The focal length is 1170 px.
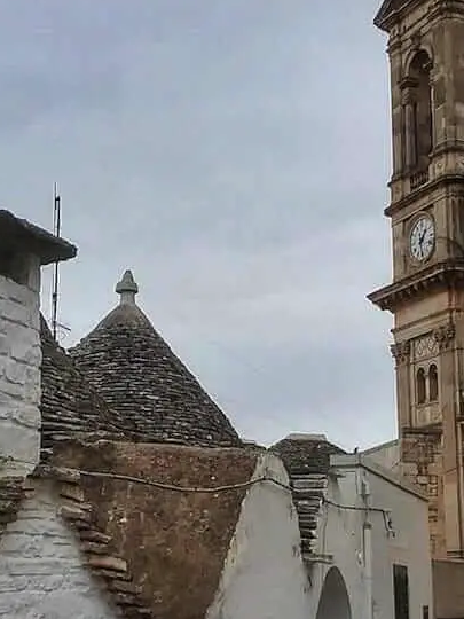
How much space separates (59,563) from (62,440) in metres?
2.78

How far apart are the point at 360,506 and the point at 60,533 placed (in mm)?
8645

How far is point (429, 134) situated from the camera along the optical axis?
39852 mm

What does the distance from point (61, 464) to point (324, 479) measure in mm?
6434

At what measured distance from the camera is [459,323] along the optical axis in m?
35.7

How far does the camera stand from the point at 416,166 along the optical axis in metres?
39.4

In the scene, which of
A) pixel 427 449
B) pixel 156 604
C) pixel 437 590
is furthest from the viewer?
pixel 427 449

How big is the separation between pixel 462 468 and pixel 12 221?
1081 inches

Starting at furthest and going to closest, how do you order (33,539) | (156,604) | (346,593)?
(346,593) > (156,604) > (33,539)

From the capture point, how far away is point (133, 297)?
1865cm

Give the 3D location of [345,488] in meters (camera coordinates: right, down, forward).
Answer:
(1.49, 2.36, 15.39)

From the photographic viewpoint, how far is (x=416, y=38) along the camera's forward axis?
39850mm

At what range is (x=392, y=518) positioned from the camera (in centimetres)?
1795

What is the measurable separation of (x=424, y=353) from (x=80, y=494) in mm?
29652

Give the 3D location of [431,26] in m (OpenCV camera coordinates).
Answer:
(6.59, -9.34, 38.99)

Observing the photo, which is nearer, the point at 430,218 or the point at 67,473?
the point at 67,473

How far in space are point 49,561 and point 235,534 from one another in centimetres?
307

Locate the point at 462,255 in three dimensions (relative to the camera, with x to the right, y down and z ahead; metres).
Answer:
(7.06, -1.66, 36.06)

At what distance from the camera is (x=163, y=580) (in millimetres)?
10090

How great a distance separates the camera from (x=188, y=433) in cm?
1586

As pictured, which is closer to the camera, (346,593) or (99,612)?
(99,612)

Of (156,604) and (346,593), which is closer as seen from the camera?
(156,604)

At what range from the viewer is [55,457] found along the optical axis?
9409 mm
